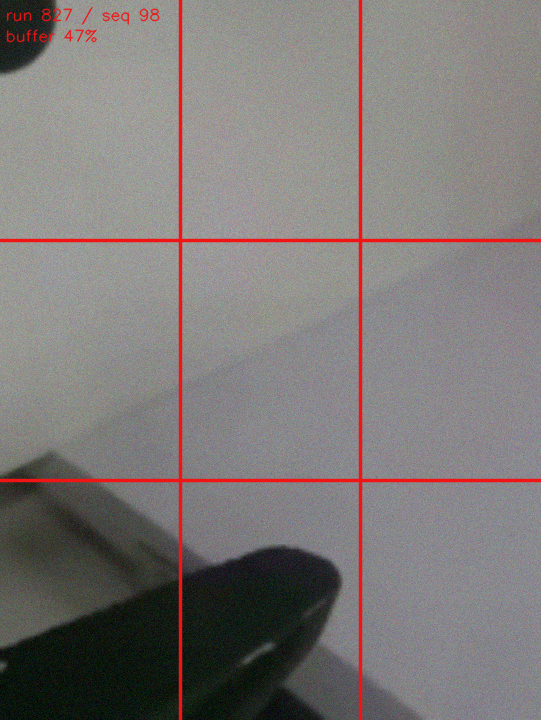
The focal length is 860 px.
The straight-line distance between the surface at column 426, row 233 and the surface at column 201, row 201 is 16.2cm.
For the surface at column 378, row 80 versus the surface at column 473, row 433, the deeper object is the surface at column 378, row 80.
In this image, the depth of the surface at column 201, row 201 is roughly 42.9cm.
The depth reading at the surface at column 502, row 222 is 56.2cm.
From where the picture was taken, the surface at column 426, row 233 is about 52.4cm away.
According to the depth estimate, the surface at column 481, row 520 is 31.4cm from the camera.
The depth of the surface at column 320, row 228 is 47.7cm.
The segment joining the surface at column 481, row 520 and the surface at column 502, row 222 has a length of 29.9cm.
